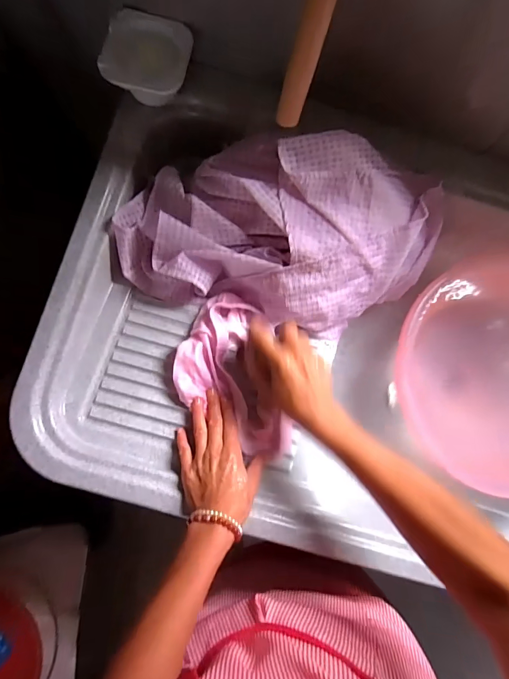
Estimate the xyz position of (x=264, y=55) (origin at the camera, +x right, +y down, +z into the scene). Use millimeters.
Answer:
(12, -349, 453)

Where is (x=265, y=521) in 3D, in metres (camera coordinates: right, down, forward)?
(0.013, 0.211, 0.428)

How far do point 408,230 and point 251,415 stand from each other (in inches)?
12.07

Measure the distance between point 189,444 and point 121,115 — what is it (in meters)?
0.421

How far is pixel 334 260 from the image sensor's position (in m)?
0.454

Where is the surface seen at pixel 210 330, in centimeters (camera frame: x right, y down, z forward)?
(-5.7, -1.2, 48.6)

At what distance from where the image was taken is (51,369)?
1.422ft

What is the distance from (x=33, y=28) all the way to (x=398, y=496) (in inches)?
27.89

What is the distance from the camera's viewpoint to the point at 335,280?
46.5 cm

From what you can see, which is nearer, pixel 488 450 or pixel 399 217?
pixel 399 217

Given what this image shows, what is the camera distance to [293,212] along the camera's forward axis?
43.9 cm

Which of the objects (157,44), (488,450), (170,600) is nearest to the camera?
(170,600)

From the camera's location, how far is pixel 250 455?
0.466 metres

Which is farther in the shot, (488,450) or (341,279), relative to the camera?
(488,450)

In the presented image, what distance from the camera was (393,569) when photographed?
41.6 cm

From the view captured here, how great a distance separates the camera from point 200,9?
0.425 metres

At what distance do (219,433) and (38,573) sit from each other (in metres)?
0.686

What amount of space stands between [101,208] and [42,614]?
0.860 metres

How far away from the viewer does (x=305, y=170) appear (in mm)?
428

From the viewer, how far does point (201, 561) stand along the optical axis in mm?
349

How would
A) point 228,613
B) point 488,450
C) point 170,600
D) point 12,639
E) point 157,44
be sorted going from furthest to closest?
point 12,639, point 488,450, point 157,44, point 228,613, point 170,600

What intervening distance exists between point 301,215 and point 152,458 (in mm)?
348

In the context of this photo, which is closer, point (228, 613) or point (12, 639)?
point (228, 613)
